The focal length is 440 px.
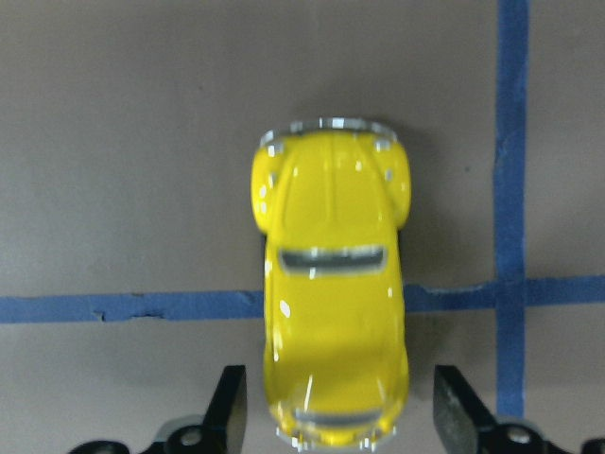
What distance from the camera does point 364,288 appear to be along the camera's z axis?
0.129 m

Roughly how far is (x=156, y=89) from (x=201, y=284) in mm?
71

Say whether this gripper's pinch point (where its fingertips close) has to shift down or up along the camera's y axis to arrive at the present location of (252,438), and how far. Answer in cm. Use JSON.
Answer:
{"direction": "down", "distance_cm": 2.3}

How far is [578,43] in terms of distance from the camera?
5.76 inches

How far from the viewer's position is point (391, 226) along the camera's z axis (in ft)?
0.437

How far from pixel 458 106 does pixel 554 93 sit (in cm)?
3.2

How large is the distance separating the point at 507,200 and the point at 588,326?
56mm

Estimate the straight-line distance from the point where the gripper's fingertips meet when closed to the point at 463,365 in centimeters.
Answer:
4.7

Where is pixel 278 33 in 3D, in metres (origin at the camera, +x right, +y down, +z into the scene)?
(-0.009, -0.066, 0.149)

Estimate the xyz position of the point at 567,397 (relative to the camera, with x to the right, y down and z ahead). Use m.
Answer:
(0.098, 0.063, 0.164)

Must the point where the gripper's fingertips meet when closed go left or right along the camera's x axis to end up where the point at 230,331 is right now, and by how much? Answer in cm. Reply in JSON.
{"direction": "left", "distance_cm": 4.0}

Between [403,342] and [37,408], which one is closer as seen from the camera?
[403,342]

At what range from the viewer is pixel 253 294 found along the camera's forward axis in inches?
6.35

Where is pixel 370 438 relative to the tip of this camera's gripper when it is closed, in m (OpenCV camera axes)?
(0.008, 0.008, -0.023)

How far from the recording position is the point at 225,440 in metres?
0.115

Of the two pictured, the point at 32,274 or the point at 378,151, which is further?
the point at 32,274

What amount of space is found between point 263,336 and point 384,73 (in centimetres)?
10.3

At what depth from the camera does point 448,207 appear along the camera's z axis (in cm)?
15.5

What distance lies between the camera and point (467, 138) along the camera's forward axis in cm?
15.2

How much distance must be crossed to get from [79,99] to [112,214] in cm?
4.1

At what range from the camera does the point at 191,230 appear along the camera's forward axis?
15.9cm

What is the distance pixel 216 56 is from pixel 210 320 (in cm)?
9.4

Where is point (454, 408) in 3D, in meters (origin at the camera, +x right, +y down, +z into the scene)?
(0.045, 0.054, 0.132)

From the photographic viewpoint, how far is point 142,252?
0.160 m

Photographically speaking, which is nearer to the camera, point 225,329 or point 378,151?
point 378,151
